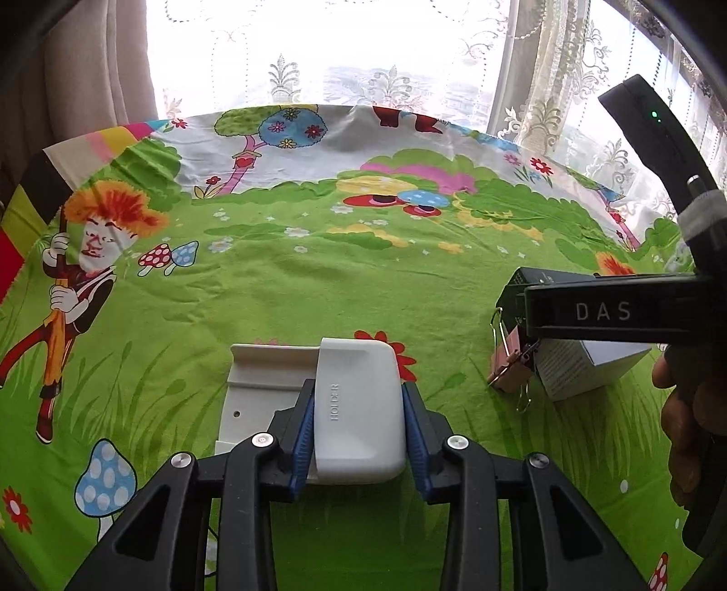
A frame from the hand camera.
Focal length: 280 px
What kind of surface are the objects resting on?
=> A colourful cartoon-print cloth
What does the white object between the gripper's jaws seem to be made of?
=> It seems to be made of smooth, hard plastic.
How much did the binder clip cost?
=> The photo can't tell us what the binder clip cost.
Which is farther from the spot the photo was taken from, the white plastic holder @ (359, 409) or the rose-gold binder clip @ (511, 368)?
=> Of the white plastic holder @ (359, 409) and the rose-gold binder clip @ (511, 368), the more remote from the camera is the rose-gold binder clip.
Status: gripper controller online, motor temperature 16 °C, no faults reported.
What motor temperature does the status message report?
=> The status message reports a motor temperature of 16 °C.
